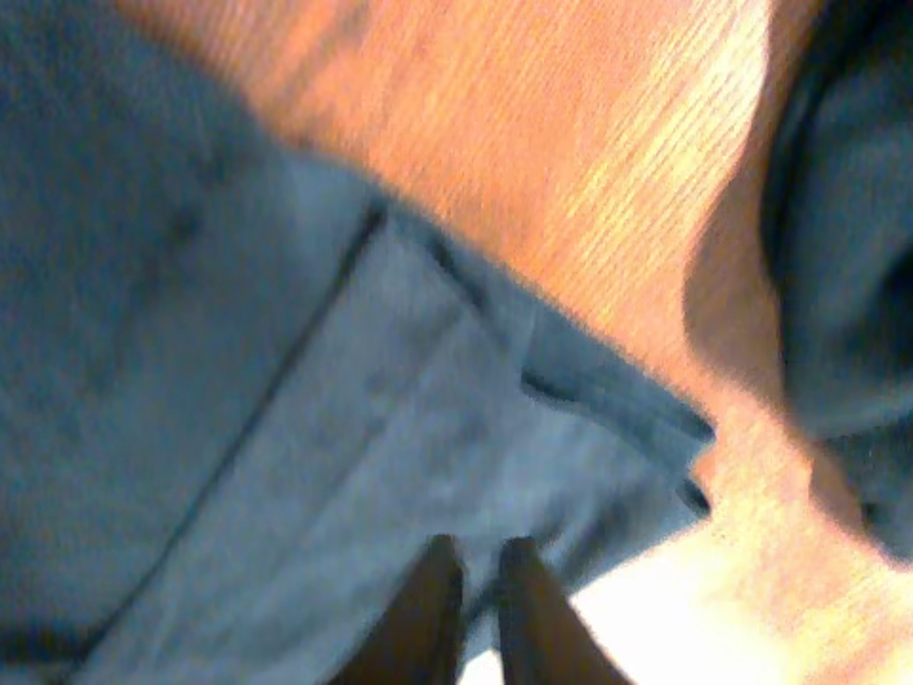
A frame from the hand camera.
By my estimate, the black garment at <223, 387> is 22 cm from the camera.
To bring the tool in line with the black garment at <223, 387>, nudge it left.
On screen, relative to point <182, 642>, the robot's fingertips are higher.
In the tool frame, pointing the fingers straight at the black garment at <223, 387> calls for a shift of 9 cm left and 3 cm down.
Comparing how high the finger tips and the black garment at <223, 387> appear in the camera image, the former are lower.
